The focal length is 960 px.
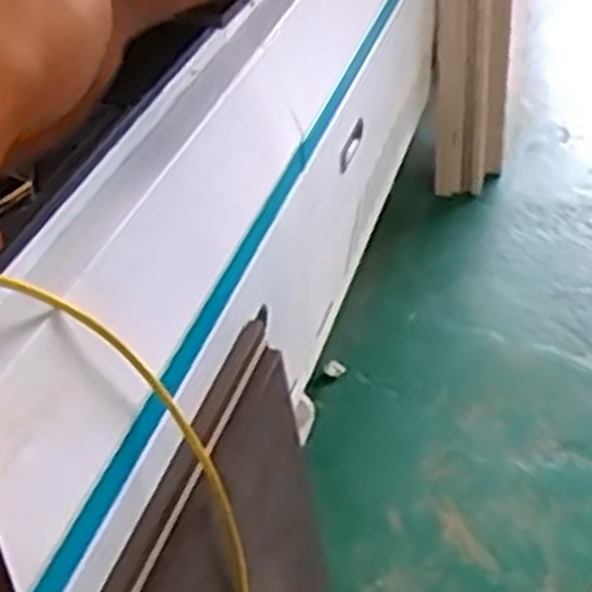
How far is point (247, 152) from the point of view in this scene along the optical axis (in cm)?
110.1

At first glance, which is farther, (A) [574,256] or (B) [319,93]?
(A) [574,256]

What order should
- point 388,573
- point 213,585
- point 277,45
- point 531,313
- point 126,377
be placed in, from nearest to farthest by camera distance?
point 126,377 < point 213,585 < point 277,45 < point 388,573 < point 531,313

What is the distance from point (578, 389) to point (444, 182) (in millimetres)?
607

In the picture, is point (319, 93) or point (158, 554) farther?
point (319, 93)

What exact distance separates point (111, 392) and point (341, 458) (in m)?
0.952

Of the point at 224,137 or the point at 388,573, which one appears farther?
the point at 388,573

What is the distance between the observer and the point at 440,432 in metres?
1.775

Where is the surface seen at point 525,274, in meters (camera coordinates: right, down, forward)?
(0.473, -0.050, 2.076)

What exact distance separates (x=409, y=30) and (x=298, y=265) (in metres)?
0.699

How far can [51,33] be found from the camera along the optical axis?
0.923 feet

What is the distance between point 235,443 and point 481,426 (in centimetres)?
86.1

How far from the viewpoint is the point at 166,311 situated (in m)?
0.913

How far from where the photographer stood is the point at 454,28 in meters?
2.079

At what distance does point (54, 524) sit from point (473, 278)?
1457 millimetres

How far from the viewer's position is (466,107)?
219.8 centimetres

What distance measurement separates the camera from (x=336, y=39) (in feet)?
4.282

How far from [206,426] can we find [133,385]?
0.162 m

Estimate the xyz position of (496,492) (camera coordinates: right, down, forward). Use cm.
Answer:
(32.0, 31.2, 166.3)

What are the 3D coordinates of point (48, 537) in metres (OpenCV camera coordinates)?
(-0.189, 0.182, 0.743)

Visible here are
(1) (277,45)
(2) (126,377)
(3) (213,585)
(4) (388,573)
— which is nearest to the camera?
(2) (126,377)

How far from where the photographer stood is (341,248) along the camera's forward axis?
1.509m

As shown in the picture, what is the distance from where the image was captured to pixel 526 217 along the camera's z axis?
2.227 meters
